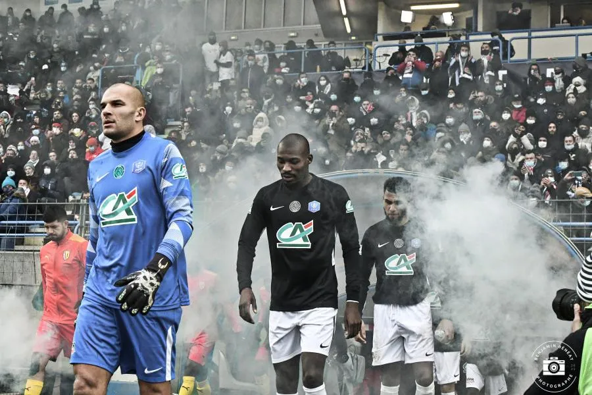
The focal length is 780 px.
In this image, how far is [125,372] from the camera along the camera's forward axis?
11.8ft

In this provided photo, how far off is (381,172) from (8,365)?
4.33m

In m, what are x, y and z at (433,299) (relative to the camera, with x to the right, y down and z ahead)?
(1.10, 0.82, 6.23)

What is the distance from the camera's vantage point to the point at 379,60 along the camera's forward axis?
54.9ft

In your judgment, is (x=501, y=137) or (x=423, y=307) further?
(x=501, y=137)

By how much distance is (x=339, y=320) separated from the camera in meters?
7.01

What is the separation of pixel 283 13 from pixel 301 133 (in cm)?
1118

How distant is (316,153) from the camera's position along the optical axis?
9938 mm

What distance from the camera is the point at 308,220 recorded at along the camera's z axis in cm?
496

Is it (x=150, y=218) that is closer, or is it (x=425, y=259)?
(x=150, y=218)

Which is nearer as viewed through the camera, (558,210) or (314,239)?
(314,239)

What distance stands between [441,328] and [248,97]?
7.17 metres

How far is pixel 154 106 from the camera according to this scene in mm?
13438

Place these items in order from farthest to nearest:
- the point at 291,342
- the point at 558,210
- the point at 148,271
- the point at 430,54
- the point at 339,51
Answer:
the point at 339,51
the point at 430,54
the point at 558,210
the point at 291,342
the point at 148,271

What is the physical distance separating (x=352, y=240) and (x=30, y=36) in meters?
13.8

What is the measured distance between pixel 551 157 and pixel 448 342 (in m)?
4.66

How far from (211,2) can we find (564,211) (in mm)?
13352

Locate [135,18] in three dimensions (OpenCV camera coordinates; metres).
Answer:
(-3.20, -3.55, 15.56)

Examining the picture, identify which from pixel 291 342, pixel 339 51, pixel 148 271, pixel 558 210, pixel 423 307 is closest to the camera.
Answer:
pixel 148 271

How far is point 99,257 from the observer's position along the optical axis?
3.68 meters

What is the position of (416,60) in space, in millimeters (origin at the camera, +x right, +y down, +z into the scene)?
(1983, -2243, 12852)

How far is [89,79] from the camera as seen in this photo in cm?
1448

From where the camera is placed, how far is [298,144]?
4.96 meters
